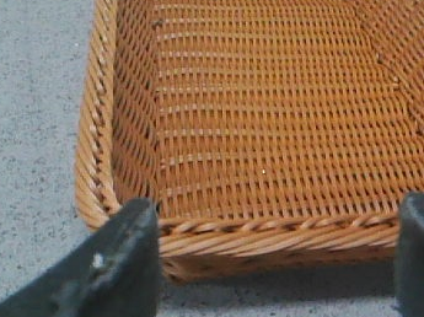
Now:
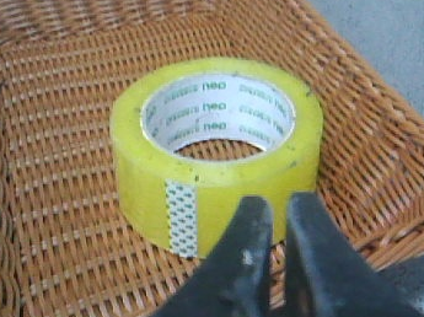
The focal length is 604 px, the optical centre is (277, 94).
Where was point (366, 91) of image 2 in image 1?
out of view
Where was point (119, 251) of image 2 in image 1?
[245, 177]
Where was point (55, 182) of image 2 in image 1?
[195, 111]
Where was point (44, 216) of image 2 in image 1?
[183, 136]
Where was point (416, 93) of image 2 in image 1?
out of view
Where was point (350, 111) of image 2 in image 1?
out of view
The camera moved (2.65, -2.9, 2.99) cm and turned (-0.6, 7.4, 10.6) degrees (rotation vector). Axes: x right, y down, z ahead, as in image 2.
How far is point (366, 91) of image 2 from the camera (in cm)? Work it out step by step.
In image 1: out of view, so can't triangulate
Depth ~ 34.3 cm
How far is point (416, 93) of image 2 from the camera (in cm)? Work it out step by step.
In image 1: out of view, so can't triangulate
Depth ~ 45.8 cm
